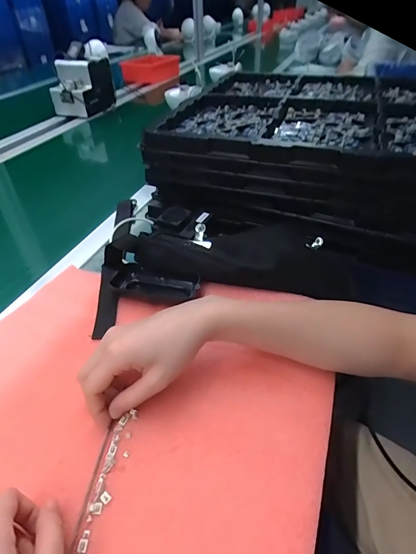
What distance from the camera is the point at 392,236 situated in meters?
0.470

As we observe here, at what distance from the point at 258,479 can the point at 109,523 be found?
118 millimetres

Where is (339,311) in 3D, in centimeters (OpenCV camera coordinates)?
(13.5, 3.5, 35.5)

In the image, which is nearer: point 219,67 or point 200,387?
point 200,387

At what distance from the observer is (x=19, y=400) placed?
0.338 metres

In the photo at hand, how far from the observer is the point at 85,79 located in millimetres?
1100

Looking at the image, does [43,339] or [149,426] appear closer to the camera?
[149,426]

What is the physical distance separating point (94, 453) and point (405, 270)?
436mm

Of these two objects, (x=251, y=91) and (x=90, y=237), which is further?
(x=251, y=91)

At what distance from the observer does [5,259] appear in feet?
3.381

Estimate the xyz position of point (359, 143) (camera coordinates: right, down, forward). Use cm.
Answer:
(22.8, -20.3, 52.2)

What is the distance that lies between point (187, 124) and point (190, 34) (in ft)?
7.294

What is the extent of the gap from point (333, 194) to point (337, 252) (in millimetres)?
84

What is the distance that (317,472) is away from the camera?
0.935 feet

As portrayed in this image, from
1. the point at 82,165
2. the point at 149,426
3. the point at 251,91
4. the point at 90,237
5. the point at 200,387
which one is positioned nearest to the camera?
the point at 149,426

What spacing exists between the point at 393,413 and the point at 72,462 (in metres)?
0.405

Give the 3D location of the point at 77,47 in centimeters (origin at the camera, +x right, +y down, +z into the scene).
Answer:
(-42.4, -74.6, 112.2)

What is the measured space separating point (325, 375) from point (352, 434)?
273 mm

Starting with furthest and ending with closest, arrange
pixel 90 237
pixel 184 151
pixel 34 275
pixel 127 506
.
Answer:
1. pixel 34 275
2. pixel 90 237
3. pixel 184 151
4. pixel 127 506

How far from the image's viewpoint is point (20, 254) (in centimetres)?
103.4

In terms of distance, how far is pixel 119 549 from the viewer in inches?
9.74

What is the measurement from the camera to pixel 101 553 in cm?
24.5

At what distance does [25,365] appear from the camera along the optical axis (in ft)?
1.215
